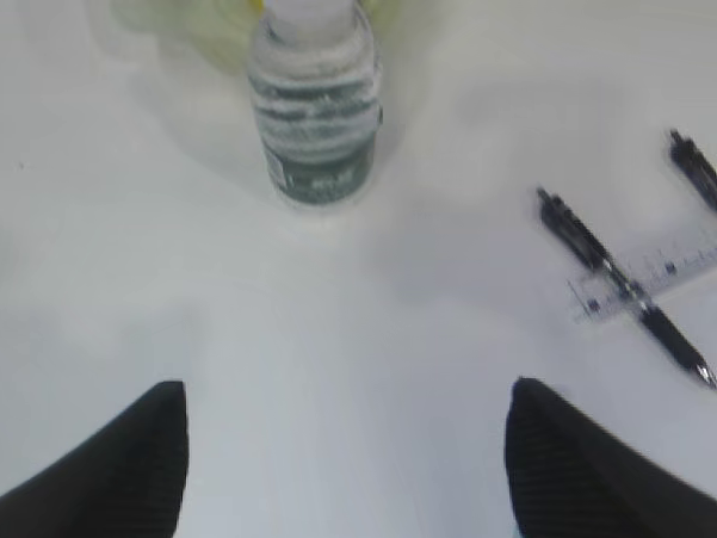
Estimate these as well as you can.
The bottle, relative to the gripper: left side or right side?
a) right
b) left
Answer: b
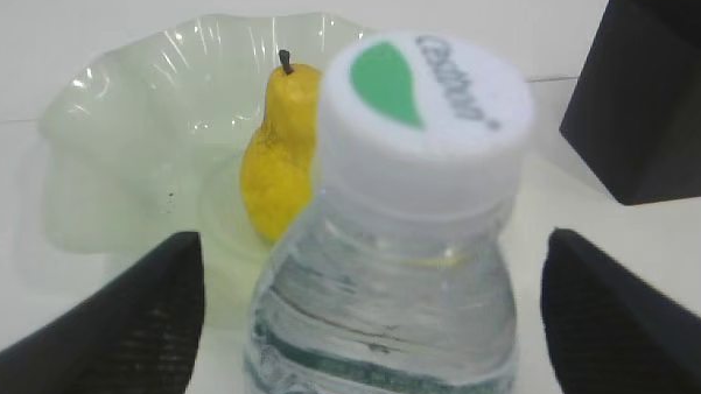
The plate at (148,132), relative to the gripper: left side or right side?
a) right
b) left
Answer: b
